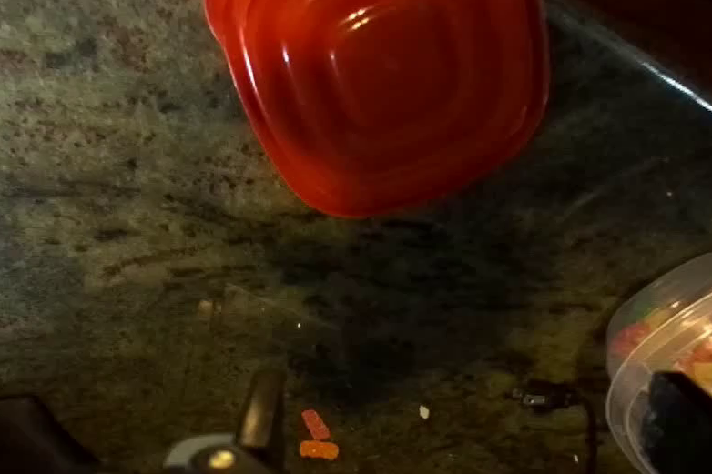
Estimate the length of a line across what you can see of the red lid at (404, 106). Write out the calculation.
True span: about 16.3 cm
Endpoints: (243, 106), (545, 106)
Span in the image = 545 - 243 = 302 px
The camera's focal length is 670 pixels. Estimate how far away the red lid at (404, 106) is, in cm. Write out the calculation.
Depth = focal length * true span / span in the image = 670 * 16.3 / 302 = 36.2 cm
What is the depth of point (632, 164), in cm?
39.5
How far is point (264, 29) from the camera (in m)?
0.33
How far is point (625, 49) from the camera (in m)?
0.36
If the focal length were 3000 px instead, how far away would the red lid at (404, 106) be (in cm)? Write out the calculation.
Depth = focal length * true span / span in the image = 3000 * 16.3 / 302 = 161.9 cm
